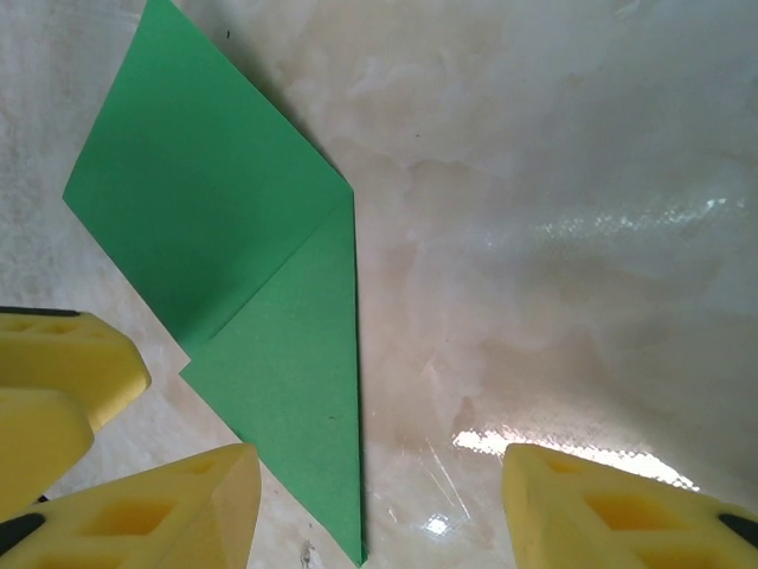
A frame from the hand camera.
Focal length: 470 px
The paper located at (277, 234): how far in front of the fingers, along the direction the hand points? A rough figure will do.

roughly 8 centimeters

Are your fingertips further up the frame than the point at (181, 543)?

yes

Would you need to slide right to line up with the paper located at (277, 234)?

no

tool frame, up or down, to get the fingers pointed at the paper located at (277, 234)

up

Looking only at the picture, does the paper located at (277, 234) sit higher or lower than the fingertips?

higher

